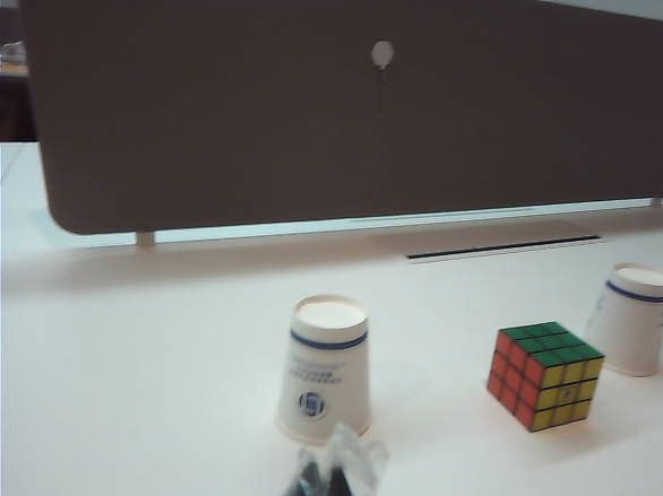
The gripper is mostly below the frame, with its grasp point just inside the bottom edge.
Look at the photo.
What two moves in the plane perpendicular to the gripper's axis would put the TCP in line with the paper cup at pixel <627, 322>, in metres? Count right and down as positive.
(0.232, 0.180)
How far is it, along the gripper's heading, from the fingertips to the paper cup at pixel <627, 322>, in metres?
0.316
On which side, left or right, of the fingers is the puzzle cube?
right
